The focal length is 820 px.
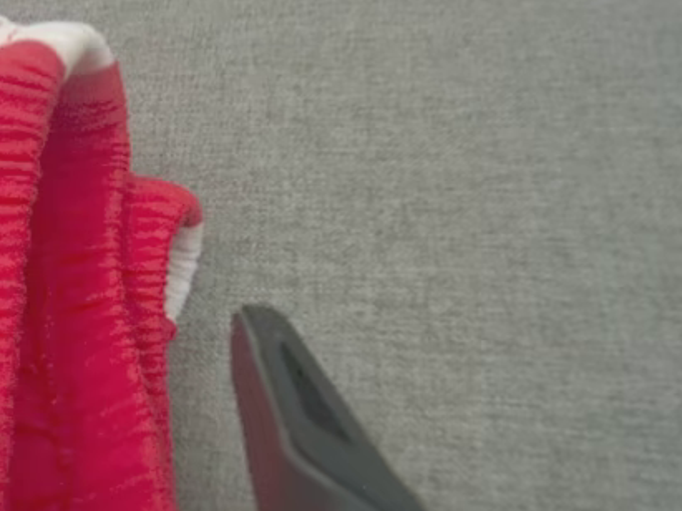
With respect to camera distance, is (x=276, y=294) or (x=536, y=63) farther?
(x=536, y=63)

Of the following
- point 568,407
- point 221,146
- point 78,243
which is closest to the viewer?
point 78,243

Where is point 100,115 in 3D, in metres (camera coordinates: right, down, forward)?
(-0.037, -0.022, 0.126)

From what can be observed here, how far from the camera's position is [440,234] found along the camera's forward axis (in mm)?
162

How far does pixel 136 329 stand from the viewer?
0.125m

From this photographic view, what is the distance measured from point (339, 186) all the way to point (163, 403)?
62 mm

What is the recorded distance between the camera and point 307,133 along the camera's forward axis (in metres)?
0.174

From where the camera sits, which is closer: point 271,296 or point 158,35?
point 271,296

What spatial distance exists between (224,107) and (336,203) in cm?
3.3

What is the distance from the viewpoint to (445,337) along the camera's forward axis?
0.152 m

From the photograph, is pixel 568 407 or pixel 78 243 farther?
pixel 568 407

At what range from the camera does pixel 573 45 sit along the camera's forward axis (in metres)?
0.188

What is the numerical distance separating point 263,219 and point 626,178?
0.211 feet

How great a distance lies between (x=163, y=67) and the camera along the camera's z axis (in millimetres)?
184

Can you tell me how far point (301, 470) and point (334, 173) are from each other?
9.3 cm

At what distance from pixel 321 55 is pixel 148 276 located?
78mm

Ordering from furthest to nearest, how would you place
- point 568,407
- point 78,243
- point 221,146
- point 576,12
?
1. point 576,12
2. point 221,146
3. point 568,407
4. point 78,243

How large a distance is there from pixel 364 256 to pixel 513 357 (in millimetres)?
29

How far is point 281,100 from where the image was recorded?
0.585 ft

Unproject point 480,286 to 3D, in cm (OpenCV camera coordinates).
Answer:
(2.2, 0.5, 15.8)

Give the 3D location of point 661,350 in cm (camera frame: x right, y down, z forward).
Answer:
(4.8, 1.4, 15.3)

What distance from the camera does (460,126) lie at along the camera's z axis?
0.578ft

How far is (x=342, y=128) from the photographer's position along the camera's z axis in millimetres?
175
